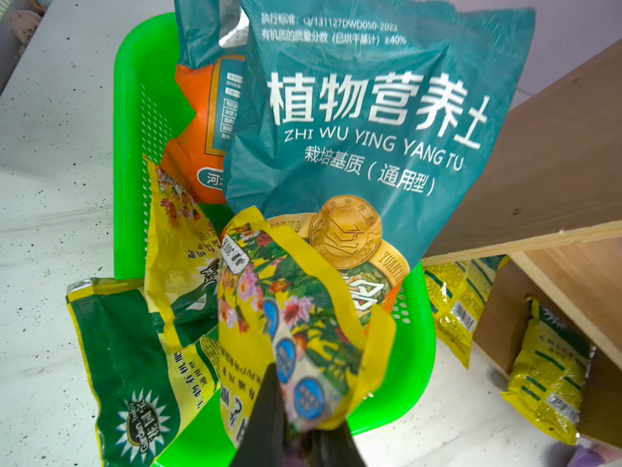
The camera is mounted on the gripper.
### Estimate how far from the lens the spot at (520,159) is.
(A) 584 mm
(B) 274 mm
B

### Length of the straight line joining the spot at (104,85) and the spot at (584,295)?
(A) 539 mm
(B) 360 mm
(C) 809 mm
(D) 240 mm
A

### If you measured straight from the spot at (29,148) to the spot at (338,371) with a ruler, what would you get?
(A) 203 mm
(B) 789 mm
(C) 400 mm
C

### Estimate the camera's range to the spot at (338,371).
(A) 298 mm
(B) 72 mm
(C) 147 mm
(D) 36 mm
B

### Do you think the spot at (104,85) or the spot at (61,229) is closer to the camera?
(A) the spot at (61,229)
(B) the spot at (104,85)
A

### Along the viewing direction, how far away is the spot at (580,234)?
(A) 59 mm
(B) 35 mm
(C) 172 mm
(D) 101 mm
C

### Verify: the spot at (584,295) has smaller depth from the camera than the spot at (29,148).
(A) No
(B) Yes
B

